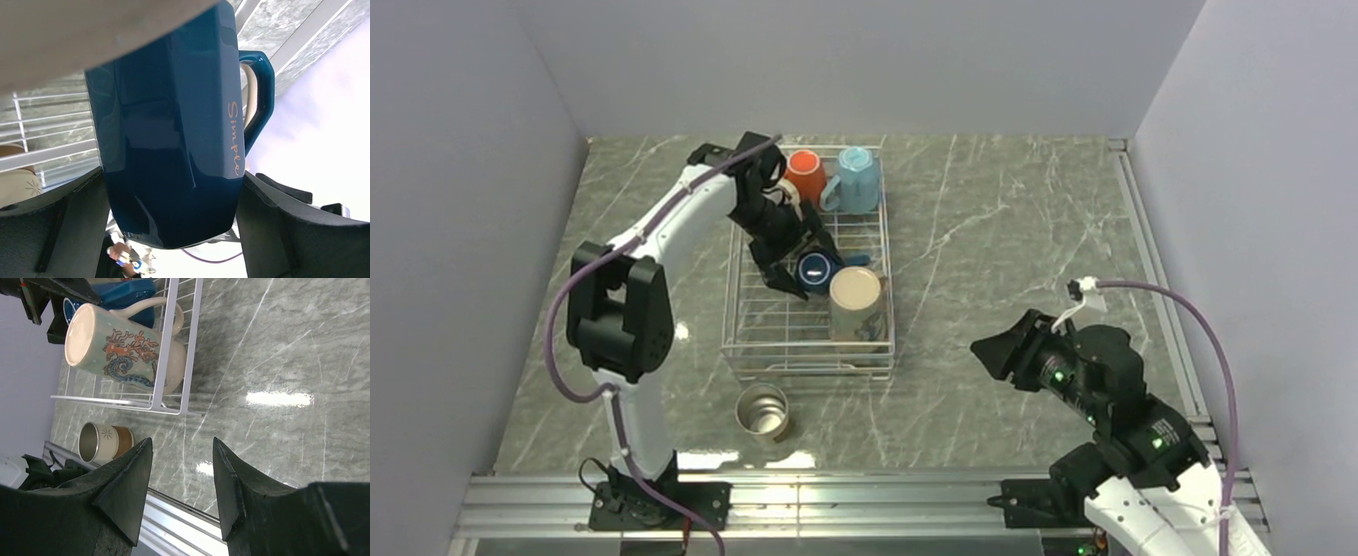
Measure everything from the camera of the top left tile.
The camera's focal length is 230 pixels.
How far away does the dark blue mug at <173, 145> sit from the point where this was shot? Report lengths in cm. 9.4 cm.
